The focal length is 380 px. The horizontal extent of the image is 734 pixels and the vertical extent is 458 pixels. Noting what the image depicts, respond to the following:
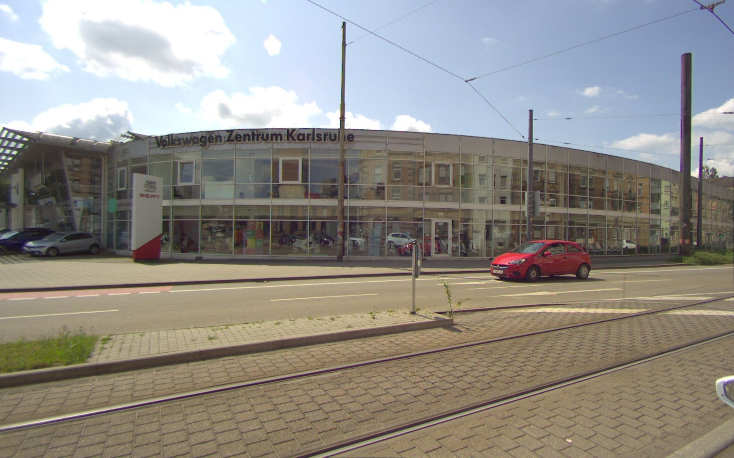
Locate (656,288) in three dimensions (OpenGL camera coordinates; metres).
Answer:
(8.15, -1.54, -10.67)

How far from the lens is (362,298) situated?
29.6 ft

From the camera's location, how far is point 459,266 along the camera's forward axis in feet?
57.4

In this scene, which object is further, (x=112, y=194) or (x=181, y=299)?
(x=112, y=194)

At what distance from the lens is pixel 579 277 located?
1384cm

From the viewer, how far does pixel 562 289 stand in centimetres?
1040

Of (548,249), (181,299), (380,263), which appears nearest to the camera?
(181,299)

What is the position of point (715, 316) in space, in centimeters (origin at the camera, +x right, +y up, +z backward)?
(643, -151, -701)

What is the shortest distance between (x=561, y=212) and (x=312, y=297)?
2289 centimetres

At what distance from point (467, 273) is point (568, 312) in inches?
319

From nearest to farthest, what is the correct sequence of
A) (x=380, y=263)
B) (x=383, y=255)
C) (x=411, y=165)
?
(x=380, y=263) < (x=383, y=255) < (x=411, y=165)

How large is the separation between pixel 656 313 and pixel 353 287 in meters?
7.08

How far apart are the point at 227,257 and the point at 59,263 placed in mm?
7450

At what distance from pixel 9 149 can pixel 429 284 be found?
3404 cm

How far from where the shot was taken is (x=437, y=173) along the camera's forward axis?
86.8 feet

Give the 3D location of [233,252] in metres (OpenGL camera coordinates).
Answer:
(-7.81, -1.12, -21.46)

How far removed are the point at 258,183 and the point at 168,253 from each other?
6677 millimetres

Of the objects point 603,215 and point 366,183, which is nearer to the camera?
point 366,183

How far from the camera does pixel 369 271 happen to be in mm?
15514

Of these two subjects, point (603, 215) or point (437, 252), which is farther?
point (603, 215)

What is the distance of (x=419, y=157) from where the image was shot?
23.0 m

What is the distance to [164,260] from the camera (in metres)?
19.3

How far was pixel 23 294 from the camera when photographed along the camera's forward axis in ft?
33.1
